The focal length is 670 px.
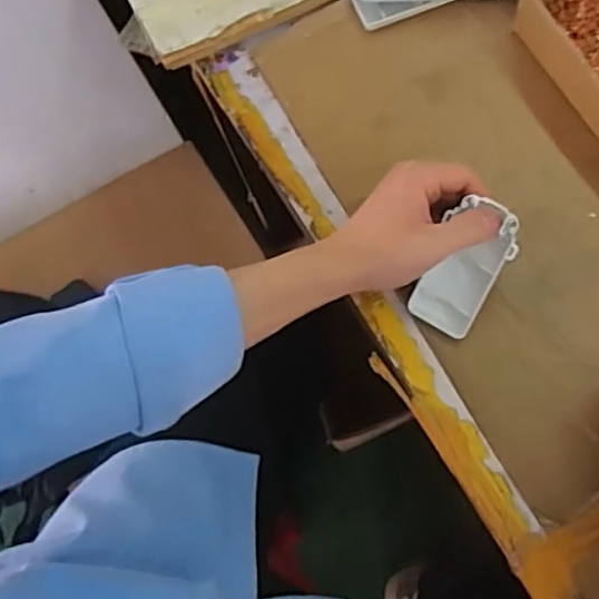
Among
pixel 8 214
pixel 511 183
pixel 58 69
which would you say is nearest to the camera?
pixel 511 183

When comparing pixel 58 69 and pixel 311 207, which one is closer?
pixel 311 207

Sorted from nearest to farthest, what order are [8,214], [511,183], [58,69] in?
[511,183] → [58,69] → [8,214]

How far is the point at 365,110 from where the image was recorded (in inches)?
20.45

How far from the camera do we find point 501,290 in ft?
1.551

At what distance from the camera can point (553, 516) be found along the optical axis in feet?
1.405

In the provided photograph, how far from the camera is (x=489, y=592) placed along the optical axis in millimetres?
604

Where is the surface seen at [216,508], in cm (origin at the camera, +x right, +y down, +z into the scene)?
(-6.4, 16.7, 59.6)

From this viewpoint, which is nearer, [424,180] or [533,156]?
[424,180]

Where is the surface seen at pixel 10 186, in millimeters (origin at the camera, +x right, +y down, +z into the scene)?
(-350, -143, 862)

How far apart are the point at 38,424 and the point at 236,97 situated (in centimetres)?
29.5

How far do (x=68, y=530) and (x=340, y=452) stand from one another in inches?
24.35

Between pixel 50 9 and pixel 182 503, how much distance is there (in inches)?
19.46

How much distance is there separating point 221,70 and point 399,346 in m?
0.277

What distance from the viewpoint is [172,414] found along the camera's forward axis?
45.2 centimetres

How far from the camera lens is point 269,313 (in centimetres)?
45.1

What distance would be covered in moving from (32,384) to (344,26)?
0.363 m

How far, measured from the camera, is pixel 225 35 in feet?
1.785

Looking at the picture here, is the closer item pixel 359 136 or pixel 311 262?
pixel 311 262

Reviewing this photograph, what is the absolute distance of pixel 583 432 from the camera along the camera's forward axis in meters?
0.436

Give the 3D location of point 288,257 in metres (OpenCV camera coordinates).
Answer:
(-0.006, -0.030, 0.459)

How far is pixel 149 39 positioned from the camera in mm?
548

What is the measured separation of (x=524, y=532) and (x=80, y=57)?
2.117 feet
